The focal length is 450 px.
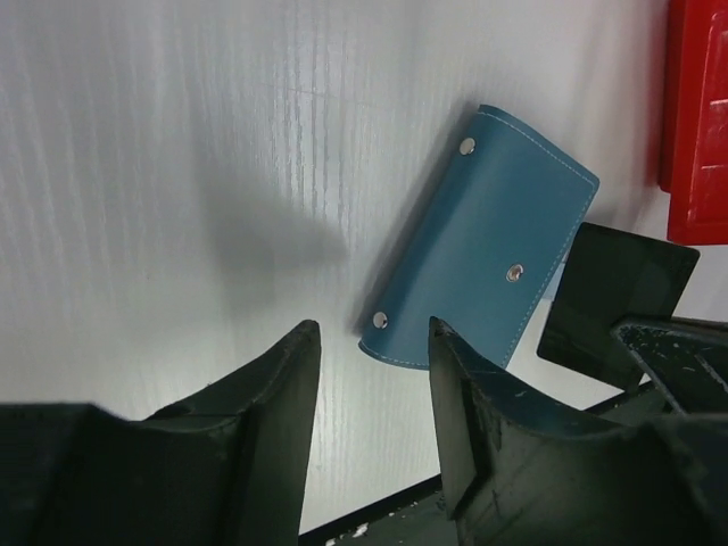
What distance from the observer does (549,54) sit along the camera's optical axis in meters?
0.169

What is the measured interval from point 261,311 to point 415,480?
160 millimetres

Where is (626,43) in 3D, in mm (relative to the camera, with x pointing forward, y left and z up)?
(186, -109, 98)

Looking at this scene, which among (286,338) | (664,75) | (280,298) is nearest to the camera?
(286,338)

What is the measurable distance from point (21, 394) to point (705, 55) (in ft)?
0.860

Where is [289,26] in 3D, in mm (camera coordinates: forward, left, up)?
(122, 22, 68)

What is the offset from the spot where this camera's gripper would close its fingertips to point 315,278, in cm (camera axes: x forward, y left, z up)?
(1.3, 2.1, 1.8)

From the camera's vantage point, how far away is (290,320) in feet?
0.539

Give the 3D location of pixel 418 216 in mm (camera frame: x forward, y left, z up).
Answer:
(173, -19, 22)

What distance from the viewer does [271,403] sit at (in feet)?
0.261

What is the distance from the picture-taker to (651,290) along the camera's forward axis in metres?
0.217

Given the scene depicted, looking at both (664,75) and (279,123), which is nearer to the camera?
(279,123)

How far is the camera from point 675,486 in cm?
3.1

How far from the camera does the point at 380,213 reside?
0.163 m

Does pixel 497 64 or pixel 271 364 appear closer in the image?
pixel 271 364

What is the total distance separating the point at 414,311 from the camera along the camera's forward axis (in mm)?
174

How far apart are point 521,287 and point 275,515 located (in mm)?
149

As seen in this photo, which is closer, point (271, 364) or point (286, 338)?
point (271, 364)

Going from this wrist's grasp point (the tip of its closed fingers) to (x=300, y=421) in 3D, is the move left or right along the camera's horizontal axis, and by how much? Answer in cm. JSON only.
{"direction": "left", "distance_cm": 1.8}

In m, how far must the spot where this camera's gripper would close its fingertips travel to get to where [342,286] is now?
0.027

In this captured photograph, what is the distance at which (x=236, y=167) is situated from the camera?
13.1cm

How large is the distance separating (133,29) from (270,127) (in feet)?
0.133

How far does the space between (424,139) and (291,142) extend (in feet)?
0.164

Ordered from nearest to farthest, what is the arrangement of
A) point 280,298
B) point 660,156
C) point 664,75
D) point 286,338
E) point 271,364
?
point 271,364, point 286,338, point 280,298, point 664,75, point 660,156

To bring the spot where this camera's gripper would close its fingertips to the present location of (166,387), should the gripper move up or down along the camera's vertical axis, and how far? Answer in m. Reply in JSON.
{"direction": "down", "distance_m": 0.020}

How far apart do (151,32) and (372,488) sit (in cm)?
22.6

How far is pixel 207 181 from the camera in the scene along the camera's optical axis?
0.423 feet
